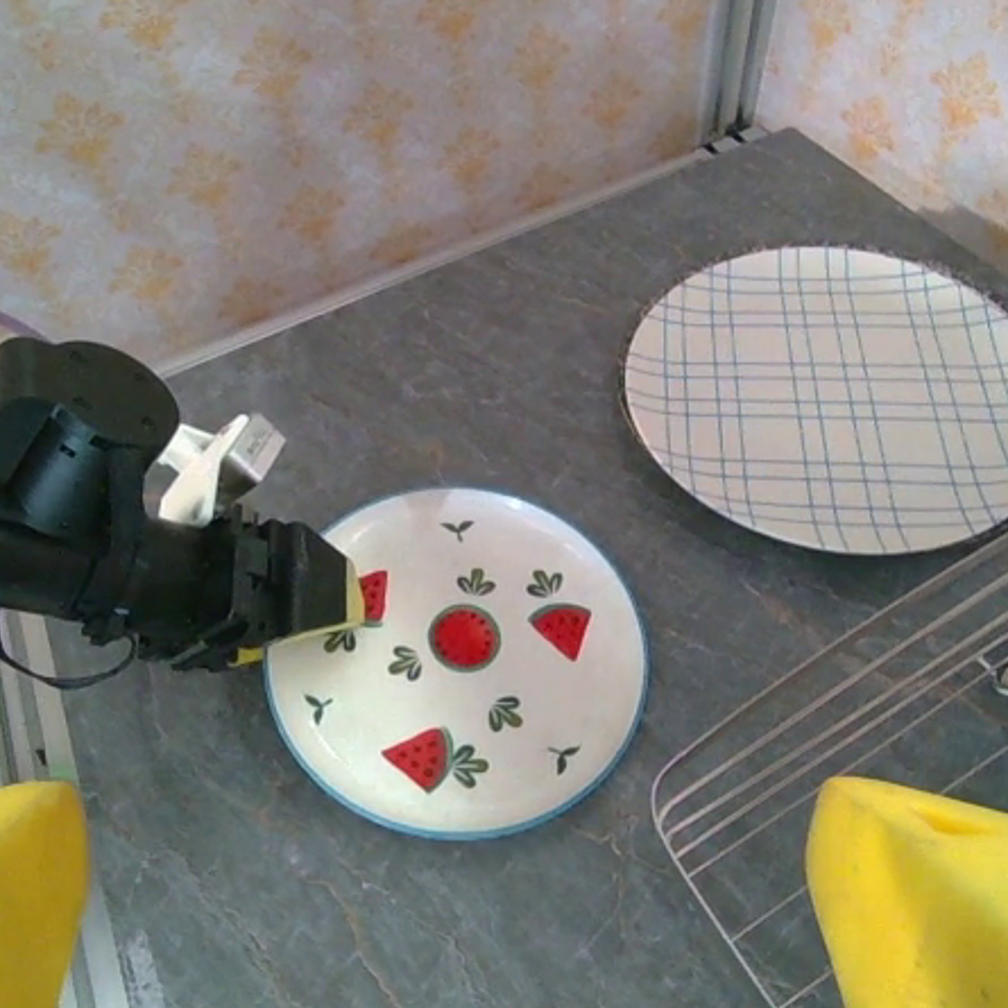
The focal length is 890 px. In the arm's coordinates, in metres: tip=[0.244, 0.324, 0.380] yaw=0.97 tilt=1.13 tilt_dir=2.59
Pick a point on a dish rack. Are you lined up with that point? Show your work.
Dish rack: at (843, 678)
Where the gripper would land, going straight down: below the picture
Gap right in the picture: about 0.175 m
Gap up in the picture: about 0.184 m
Picture right, in the arm's axes = (cos(yaw), sin(yaw)) = (cos(0.97), sin(0.97)) = (0.565, 0.825)
Picture up, in the arm's axes = (-sin(yaw), cos(yaw)) = (-0.825, 0.565)
Move = gap right * picture right + gap up * picture up = 0.175 * (0.565, 0.825) + 0.184 * (-0.825, 0.565) = (-0.053, 0.248) m
Target = tip + move = (0.244, 0.324) + (-0.053, 0.248) = (0.191, 0.572) m
Distance to move = sqrt((-0.053)^2 + 0.248^2) = 0.254 m
Lined up (within 0.02 m)? 0.254 >= 0.02, so no
